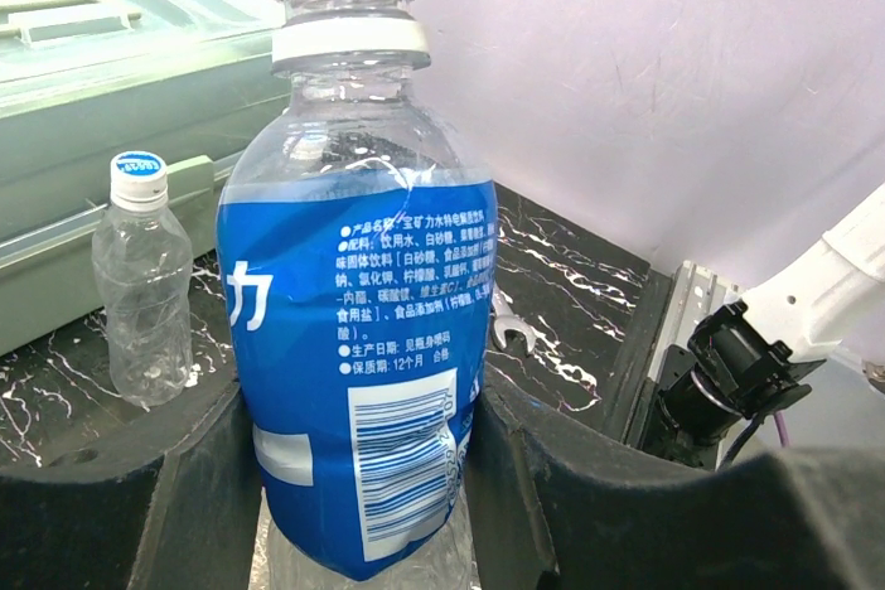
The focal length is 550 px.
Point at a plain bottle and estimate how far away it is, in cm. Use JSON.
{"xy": [144, 313], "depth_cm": 35.3}
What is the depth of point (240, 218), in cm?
9.7
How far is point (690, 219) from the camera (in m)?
0.719
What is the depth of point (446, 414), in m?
0.101
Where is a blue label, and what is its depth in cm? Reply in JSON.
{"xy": [358, 351], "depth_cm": 9.2}
